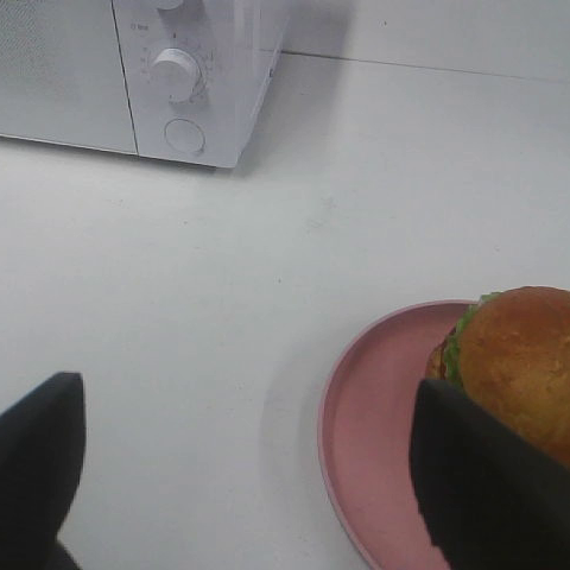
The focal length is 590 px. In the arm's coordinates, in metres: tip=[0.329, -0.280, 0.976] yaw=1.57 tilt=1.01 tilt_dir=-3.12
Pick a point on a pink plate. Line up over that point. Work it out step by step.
Pink plate: at (379, 441)
Spot straight below the gripper: below the picture
Offset right in the picture ~ 0.075 m
Offset up in the picture ~ 0.086 m
Picture right, in the arm's axes = (cos(yaw), sin(yaw)) = (cos(1.57), sin(1.57)) = (0.001, 1.000)
Picture up, in the arm's axes = (-sin(yaw), cos(yaw)) = (-1.000, 0.001)
Move = offset right * picture right + offset up * picture up = 0.075 * (0.001, 1.000) + 0.086 * (-1.000, 0.001) = (-0.086, 0.075) m
Goal = tip + move = (0.329, -0.280) + (-0.086, 0.075) = (0.243, -0.205) m
Distance to move = sqrt((-0.086)**2 + 0.075**2) = 0.114 m
Lined up before the move (within 0.02 m)? 0.114 >= 0.02, so no
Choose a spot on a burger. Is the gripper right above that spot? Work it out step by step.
Burger: at (545, 369)
Spot straight below the gripper: below the picture
Offset right in the picture ~ 0.136 m
Offset up in the picture ~ 0.080 m
Picture right, in the arm's axes = (cos(yaw), sin(yaw)) = (cos(1.57), sin(1.57)) = (0.001, 1.000)
Picture up, in the arm's axes = (-sin(yaw), cos(yaw)) = (-1.000, 0.001)
Move = offset right * picture right + offset up * picture up = 0.136 * (0.001, 1.000) + 0.080 * (-1.000, 0.001) = (-0.080, 0.136) m
Goal = tip + move = (0.329, -0.280) + (-0.080, 0.136) = (0.249, -0.144) m
Distance to move = sqrt((-0.080)**2 + 0.136**2) = 0.158 m
Lined up (within 0.02 m)? 0.158 >= 0.02, so no
